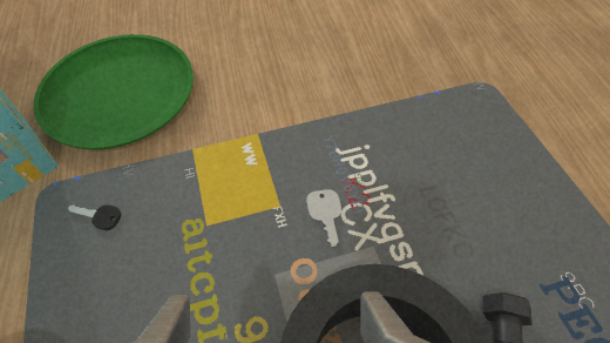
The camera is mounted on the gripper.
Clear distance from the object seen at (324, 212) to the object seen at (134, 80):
140 millimeters
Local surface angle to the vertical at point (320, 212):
90°
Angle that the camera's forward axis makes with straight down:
33°
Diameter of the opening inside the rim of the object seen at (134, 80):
138 millimeters
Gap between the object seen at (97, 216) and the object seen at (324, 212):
144 millimeters
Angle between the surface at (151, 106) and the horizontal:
0°
